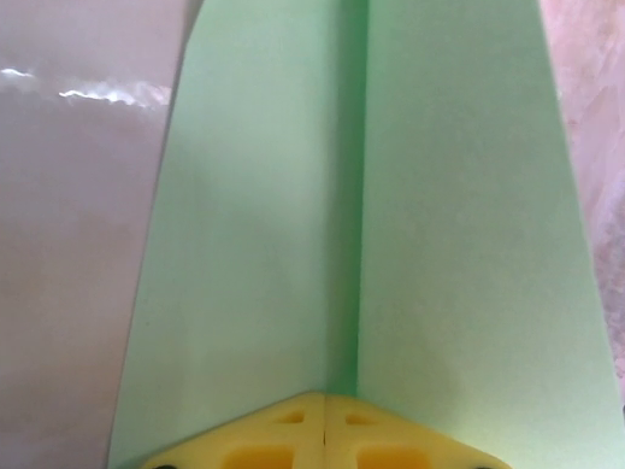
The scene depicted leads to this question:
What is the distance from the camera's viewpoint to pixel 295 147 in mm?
70

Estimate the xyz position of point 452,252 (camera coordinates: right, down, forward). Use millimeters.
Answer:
(22, 3, 76)

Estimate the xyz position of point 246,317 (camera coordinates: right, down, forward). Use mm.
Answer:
(-10, 13, 73)

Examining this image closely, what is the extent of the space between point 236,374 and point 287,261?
2.0 centimetres

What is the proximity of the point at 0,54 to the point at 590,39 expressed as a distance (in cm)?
14.7

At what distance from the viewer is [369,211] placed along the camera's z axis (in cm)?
8.2

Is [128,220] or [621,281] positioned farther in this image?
[621,281]

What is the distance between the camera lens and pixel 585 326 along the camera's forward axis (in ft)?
0.249

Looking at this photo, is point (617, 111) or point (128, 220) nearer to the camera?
point (128, 220)

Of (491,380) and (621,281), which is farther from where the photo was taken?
(621,281)

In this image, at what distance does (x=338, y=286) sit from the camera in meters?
0.086

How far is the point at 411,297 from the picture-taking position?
0.079 m

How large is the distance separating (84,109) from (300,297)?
0.143 ft

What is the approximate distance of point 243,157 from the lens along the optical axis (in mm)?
64

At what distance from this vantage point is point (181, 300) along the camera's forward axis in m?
0.064

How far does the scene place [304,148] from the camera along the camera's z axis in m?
0.071

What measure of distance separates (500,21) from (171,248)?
0.191ft

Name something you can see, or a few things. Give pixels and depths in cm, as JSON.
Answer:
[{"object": "bench", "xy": [52, 253], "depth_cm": 5.2}]
